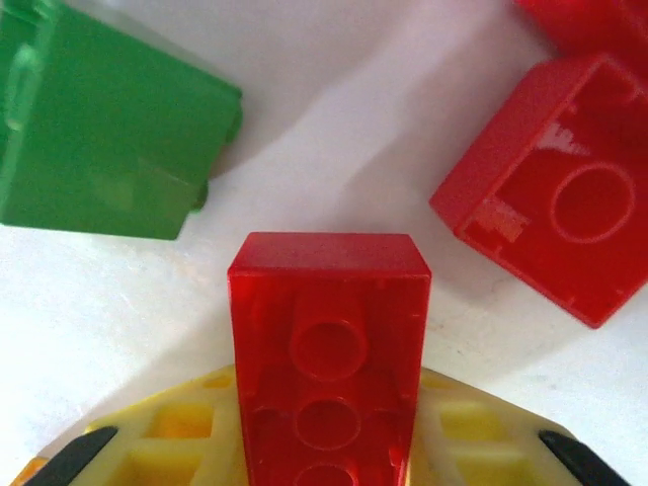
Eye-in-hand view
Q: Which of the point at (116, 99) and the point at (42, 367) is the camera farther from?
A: The point at (42, 367)
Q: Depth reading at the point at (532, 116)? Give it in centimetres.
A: 6.1cm
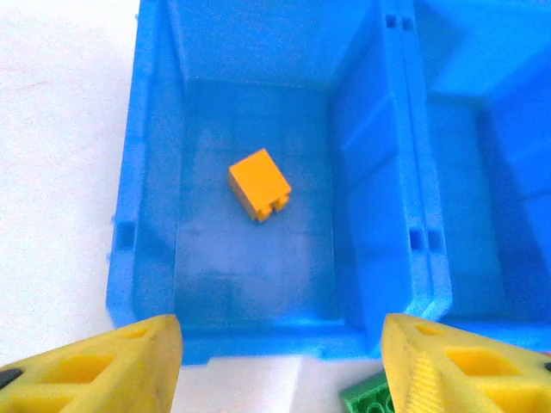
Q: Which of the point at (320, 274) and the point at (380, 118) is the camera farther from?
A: The point at (320, 274)
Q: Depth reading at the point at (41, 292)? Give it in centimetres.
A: 24.0cm
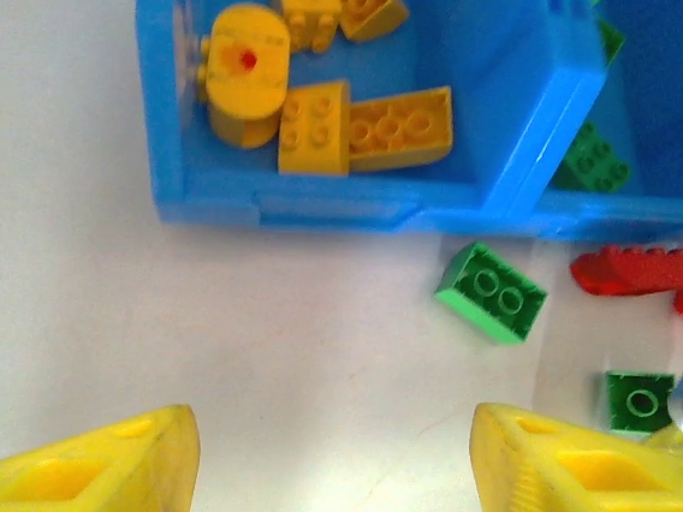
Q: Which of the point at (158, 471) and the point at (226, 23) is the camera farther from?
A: The point at (226, 23)
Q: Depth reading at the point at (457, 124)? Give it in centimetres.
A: 23.4cm
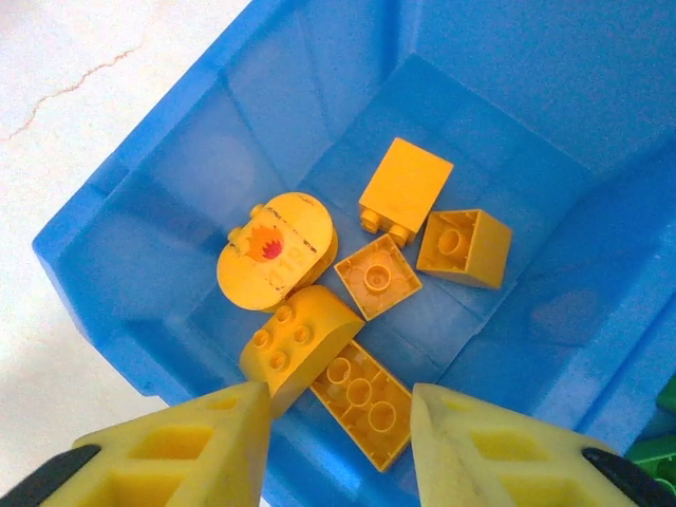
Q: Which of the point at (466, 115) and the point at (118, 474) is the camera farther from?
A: The point at (466, 115)
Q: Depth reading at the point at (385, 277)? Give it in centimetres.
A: 19.9cm
